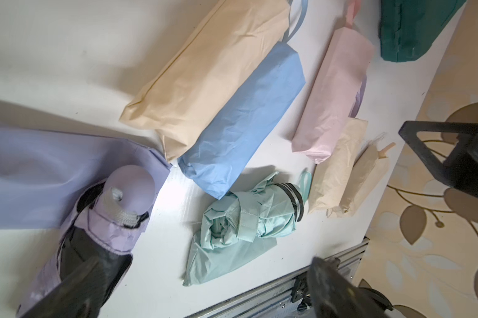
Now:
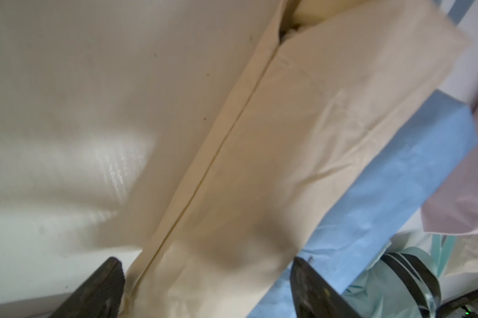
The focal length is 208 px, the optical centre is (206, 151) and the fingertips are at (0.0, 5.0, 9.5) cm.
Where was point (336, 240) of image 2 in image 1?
[250, 105]
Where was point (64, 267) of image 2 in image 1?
[83, 93]
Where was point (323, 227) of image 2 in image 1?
[247, 100]
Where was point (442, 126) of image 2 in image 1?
[290, 59]
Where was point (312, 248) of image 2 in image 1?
[240, 109]
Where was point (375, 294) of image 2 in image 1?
[269, 193]
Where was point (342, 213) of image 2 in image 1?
[253, 91]
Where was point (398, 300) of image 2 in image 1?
[281, 197]
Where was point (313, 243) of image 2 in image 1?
[242, 108]
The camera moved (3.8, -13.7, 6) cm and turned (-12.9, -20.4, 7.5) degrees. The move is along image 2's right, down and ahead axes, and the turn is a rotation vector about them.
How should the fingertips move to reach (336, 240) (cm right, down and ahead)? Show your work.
In image 1: (250, 105)
Lens distortion: small
Without the rotation = (250, 105) rotated by (12.9, 20.4, -7.5) degrees = (334, 27)
Parallax in y = 27 − 240 = -213 px
Pixels from centre = 27 − 151 = -124 px
Depth = (focal length × move down − pixels from centre × move ahead) / parallax = (208 × (-13.7) − (-124) × 6) / (-213) = (-2849.6 − (-744)) / (-213) = -2105.6 / (-213) = 9.9 cm
Right of the camera ≈ 6.2 cm
Down from the camera ≈ 4.0 cm
From the fingertips = (right, down, depth) − fingertips = (6.2, 4.0, 9.9) − (0.0, 5.0, 9.5) = (6.2, -1.0, 0.4) cm
Would closing now pinch that exact spot? no
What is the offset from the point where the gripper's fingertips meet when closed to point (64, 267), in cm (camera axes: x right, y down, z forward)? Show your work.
In image 1: (83, 93)
Lens distortion: small
Without the rotation = (83, 93) rotated by (12.9, 20.4, -7.5) degrees = (154, 62)
Parallax in y = 62 − 267 = -205 px
Pixels from centre = 62 − 151 = -89 px
Depth = (focal length × move down − pixels from centre × move ahead) / parallax = (208 × (-13.7) − (-89) × 6) / (-205) = (-2849.6 − (-534)) / (-205) = -2315.6 / (-205) = 11.3 cm
Right of the camera ≈ -7.7 cm
Down from the camera ≈ 6.0 cm
From the fingertips = (right, down, depth) − fingertips = (-7.7, 6.0, 11.3) − (0.0, 5.0, 9.5) = (-7.7, 1.0, 1.8) cm
Would closing now pinch that exact spot? no
